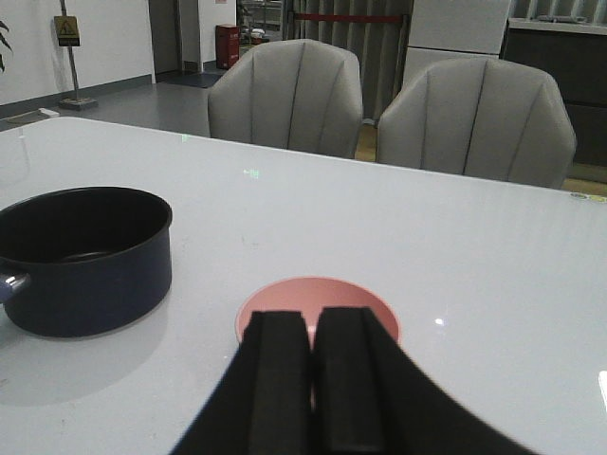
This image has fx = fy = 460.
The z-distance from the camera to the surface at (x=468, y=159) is 117.7 centimeters.
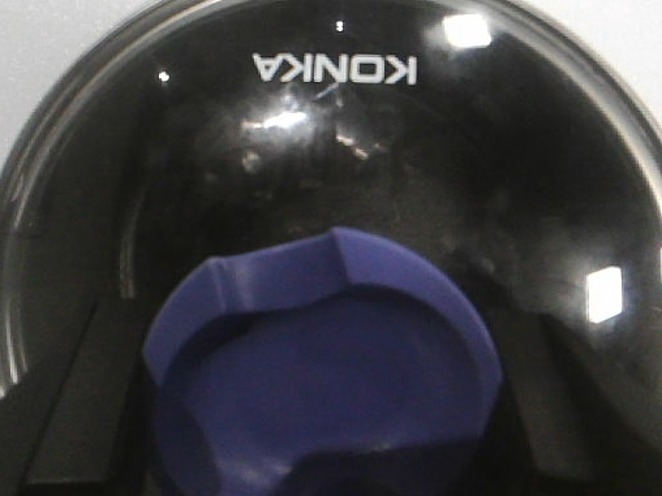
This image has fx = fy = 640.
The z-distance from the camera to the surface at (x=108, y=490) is 8.4 centimeters.
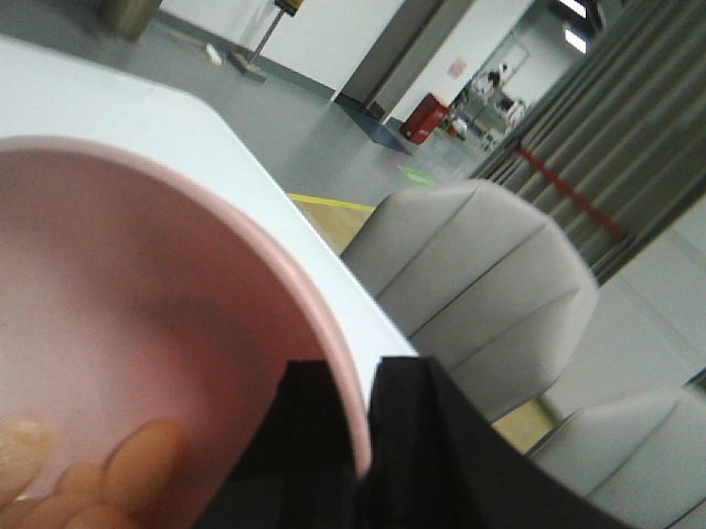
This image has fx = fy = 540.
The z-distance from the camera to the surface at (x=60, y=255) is 13.7 centimeters.
